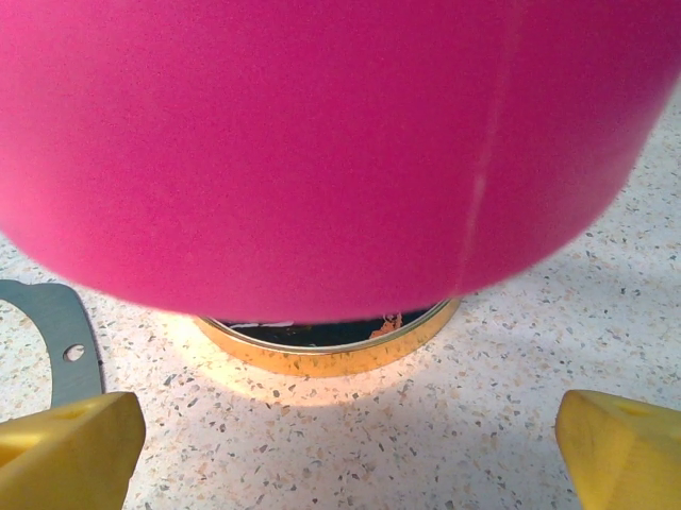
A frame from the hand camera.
I want to add a text label beside the flat grey curved strip seen at 59,329 on its side facing the gripper. Should it go to the left or right of the flat grey curved strip seen at 59,329?
right
The flat grey curved strip seen at 59,329 lands on which side, left or right, if the image is flipped top-to-bottom?
left
